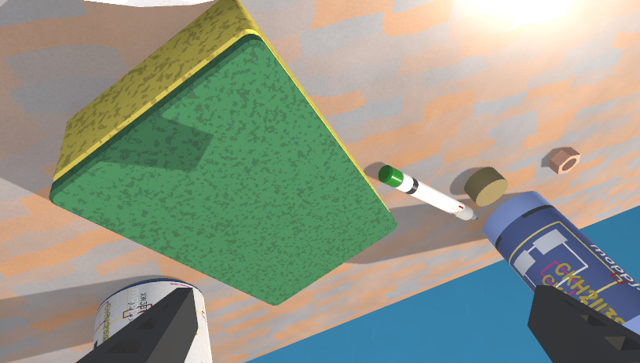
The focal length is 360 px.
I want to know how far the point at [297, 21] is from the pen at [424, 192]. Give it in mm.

121

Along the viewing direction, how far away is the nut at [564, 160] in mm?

240

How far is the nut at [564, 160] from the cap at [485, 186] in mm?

68

